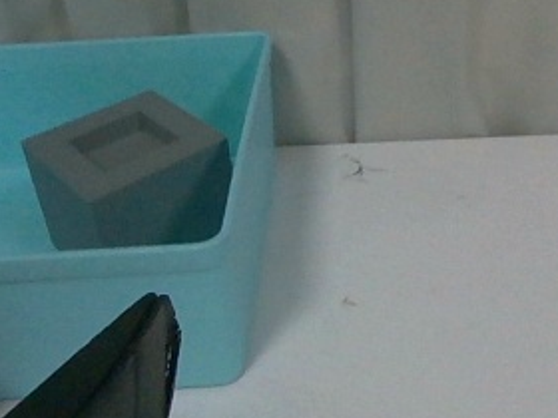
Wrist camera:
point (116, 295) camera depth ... 0.395 metres
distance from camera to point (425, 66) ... 0.566 metres
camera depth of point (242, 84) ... 0.578 metres
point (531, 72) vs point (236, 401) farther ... Point (531, 72)
